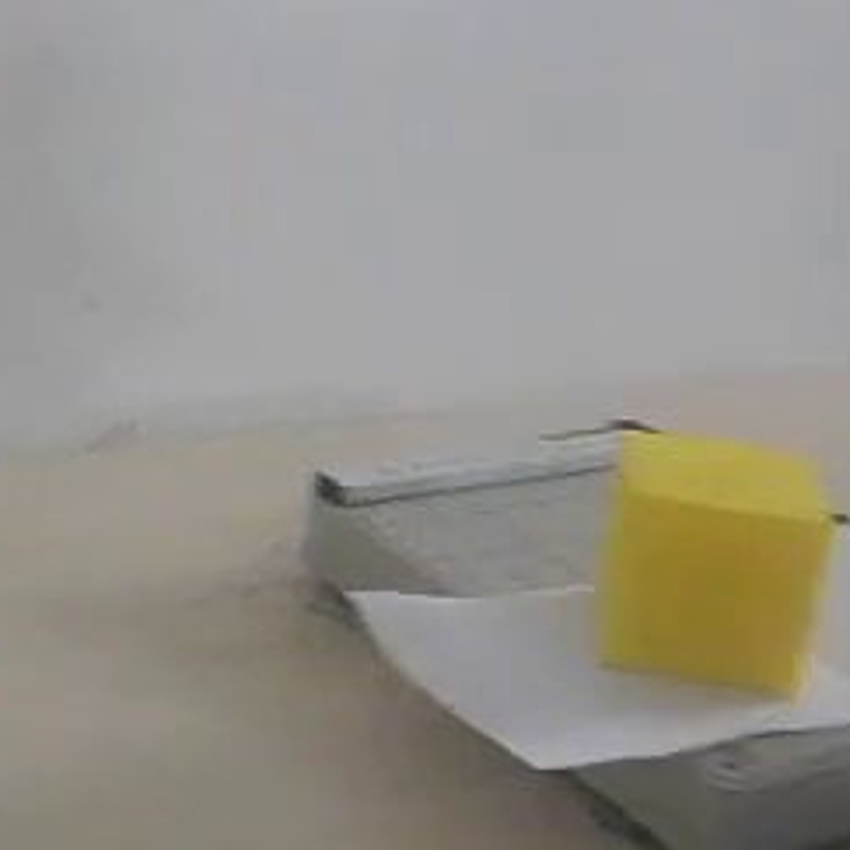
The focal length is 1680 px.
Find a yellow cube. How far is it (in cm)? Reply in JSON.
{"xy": [718, 547], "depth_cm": 52.3}
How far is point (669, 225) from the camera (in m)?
0.867
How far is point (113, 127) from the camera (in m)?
0.695
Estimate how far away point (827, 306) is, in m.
0.954
